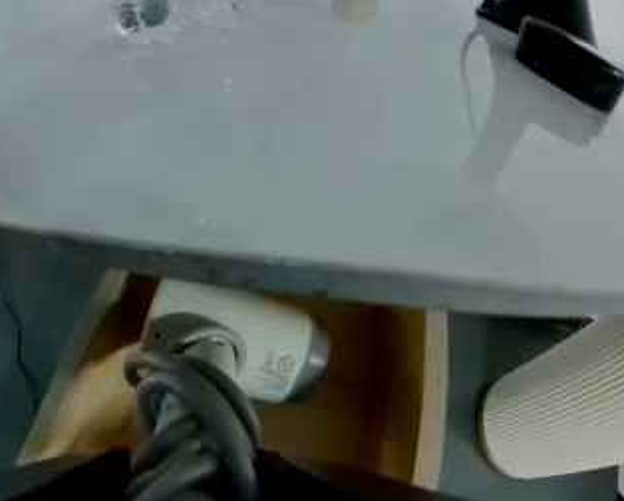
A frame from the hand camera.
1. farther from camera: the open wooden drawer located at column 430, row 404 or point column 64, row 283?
Point column 64, row 283
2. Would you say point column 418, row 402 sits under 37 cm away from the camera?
Yep
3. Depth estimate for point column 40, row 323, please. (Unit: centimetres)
75.3 cm
